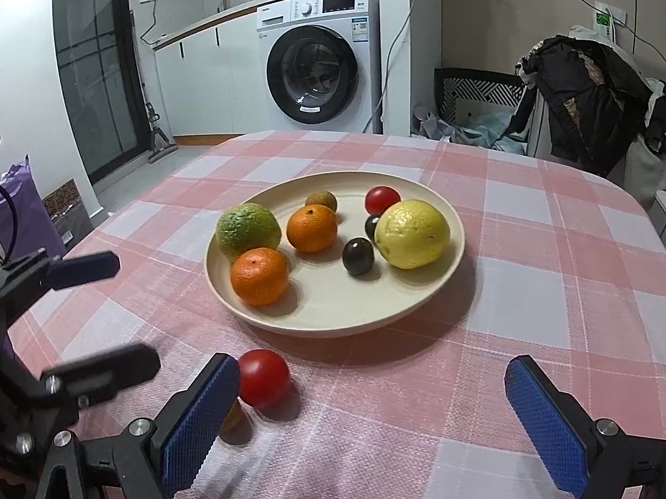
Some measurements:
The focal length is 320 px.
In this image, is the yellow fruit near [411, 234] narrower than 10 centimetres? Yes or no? Yes.
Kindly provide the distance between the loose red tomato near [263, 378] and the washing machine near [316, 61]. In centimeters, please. 160.1 centimetres.
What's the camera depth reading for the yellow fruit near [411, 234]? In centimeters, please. 20.1 centimetres.
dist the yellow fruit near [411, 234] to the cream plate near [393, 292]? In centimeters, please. 4.1 centimetres.
